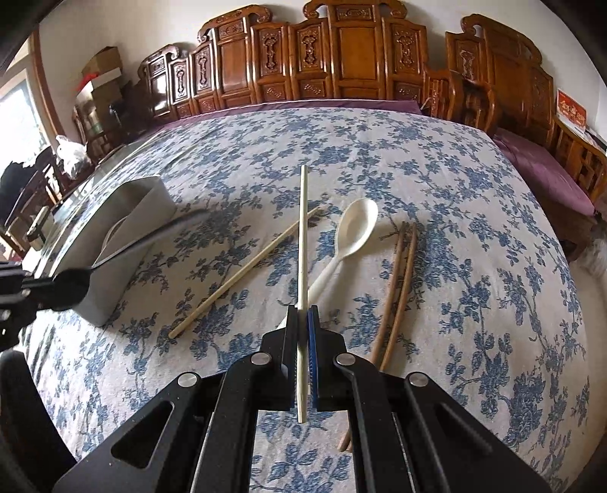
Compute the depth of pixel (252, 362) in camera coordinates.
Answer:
Estimated at 8 cm.
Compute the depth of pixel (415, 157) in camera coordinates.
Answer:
Estimated at 31 cm.
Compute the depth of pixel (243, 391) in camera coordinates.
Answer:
Estimated at 6 cm.
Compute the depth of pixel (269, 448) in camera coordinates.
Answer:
Estimated at 11 cm.
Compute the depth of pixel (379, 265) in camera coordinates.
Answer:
Estimated at 20 cm.
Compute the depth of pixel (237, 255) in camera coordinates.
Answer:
Estimated at 22 cm.
